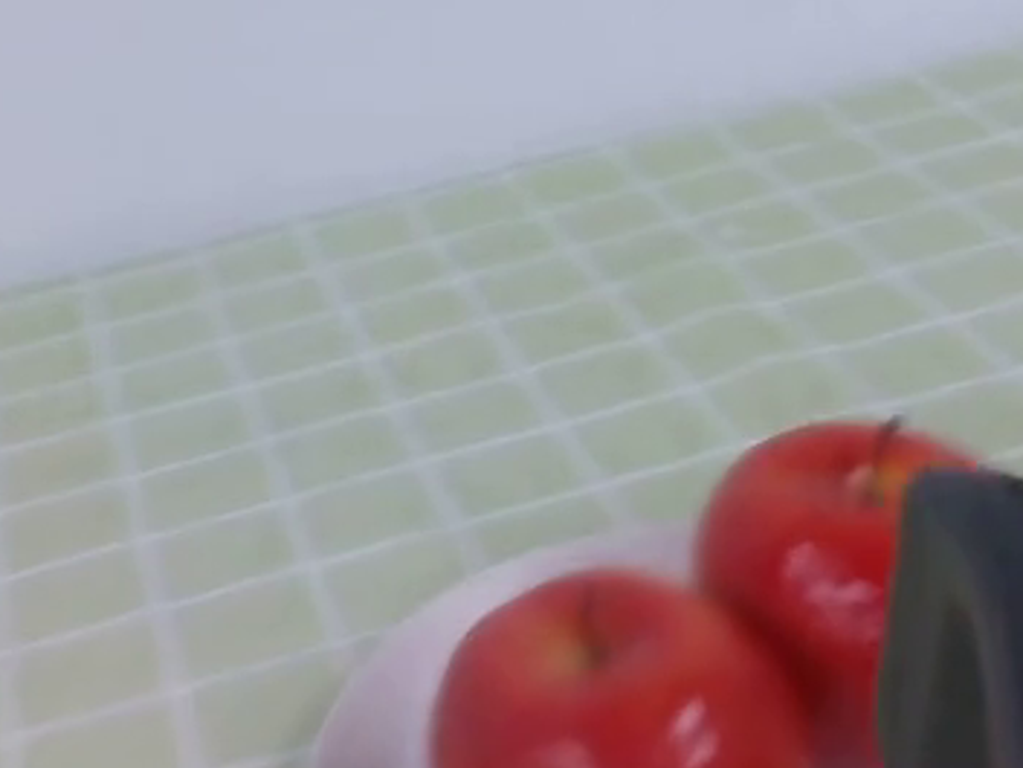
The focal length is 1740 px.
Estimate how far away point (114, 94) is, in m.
0.719
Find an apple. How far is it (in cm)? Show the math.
Position in the image: (621, 754)
Edge pixels: (433, 734), (807, 734)
Span in the image = 807 - 433 = 374 px
Actual span ≈ 7.7 cm
Distance from the camera = focal length · actual span / span in the image = 1740 · 7.7 / 374 = 35.8 cm
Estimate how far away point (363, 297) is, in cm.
69.5
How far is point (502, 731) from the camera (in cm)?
35.2
